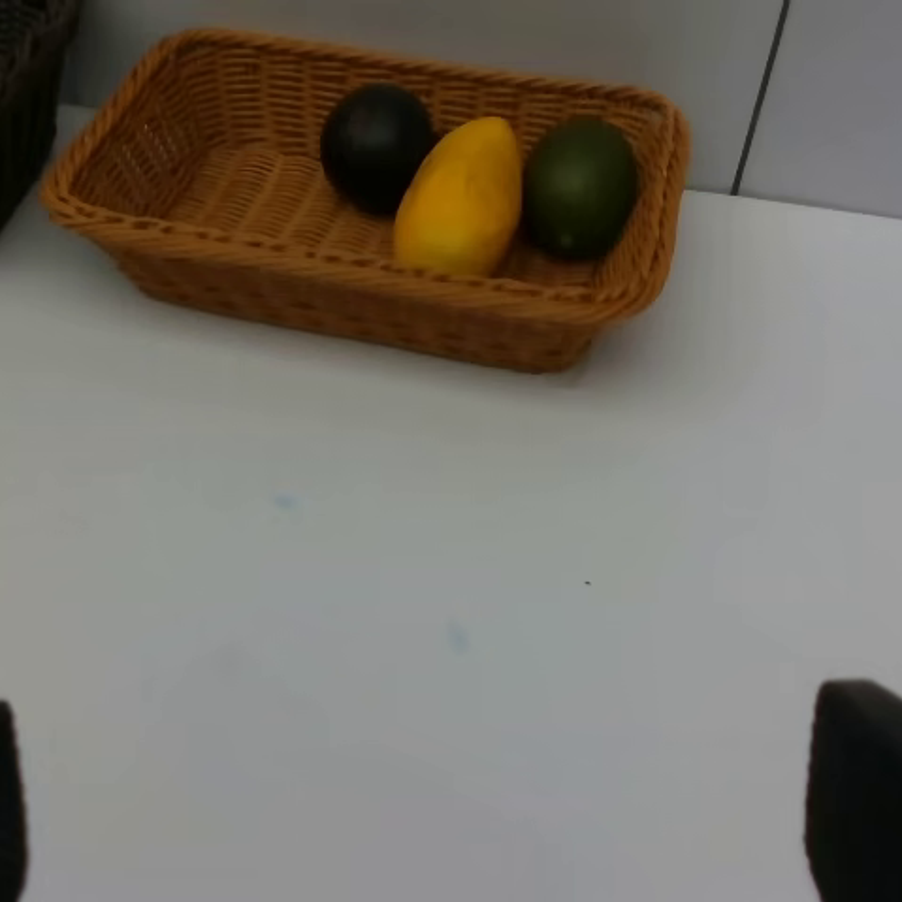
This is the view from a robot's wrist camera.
The longest visible dimension of the orange basket at (194, 179) is 11.8 in.
Ranking the yellow mango at (458, 215) and the orange basket at (194, 179) by depth, the farther comes out as the orange basket.
